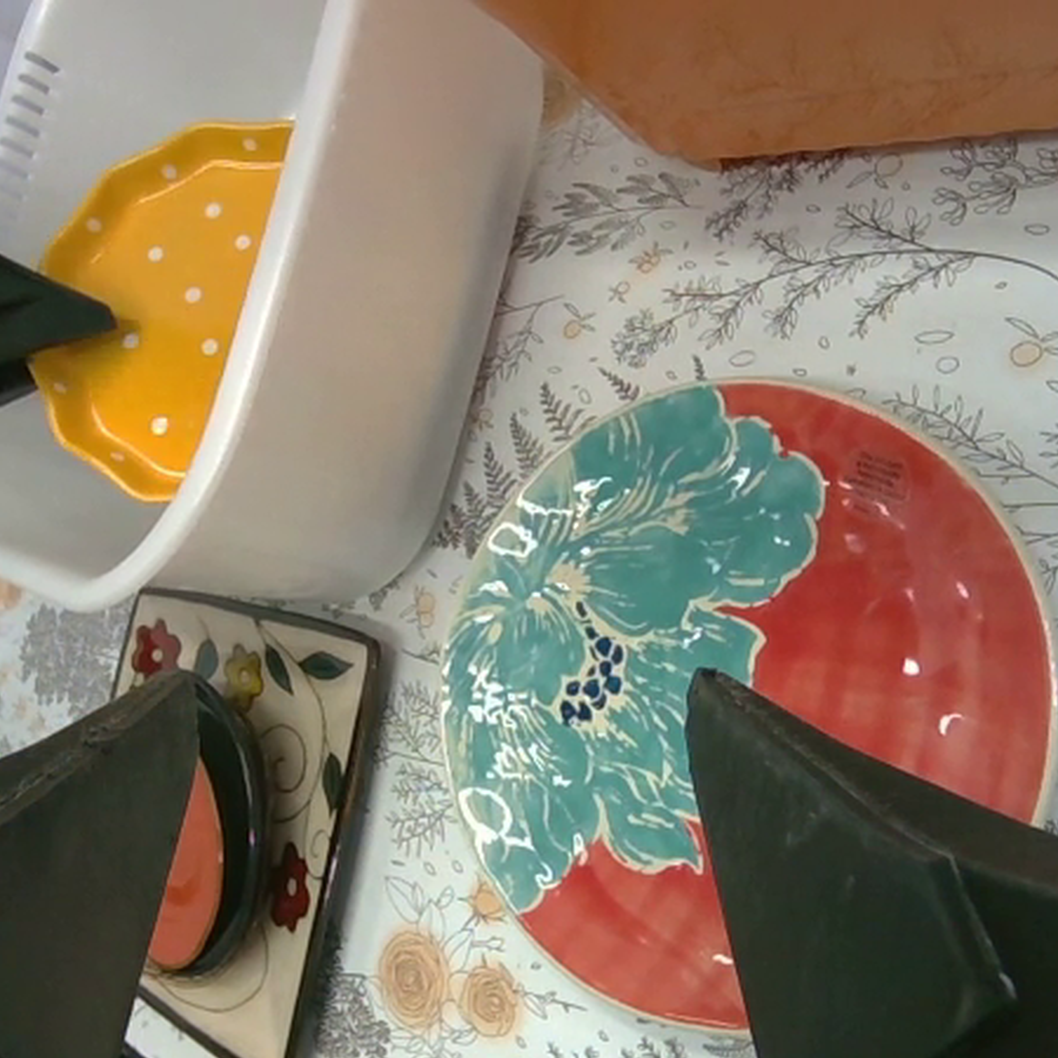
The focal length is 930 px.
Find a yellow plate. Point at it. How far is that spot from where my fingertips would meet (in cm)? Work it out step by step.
Where the fingertips would meet: at (441, 693), depth ≈ 14.9 cm
Yellow plate: at (163, 236), depth ≈ 46.3 cm
Forward = object depth - fingertip depth = 46.3 - 14.9 = 31.4 cm
Right of the fingertips ≈ -14.3 cm
Down from the fingertips ≈ -18.9 cm
Straight-line distance = √(forward² + right² + down²) = √(31.4² + (-14.3)² + (-18.9)²) = 39.3 cm
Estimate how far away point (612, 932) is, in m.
0.319
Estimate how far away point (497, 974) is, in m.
0.370
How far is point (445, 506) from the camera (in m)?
0.433
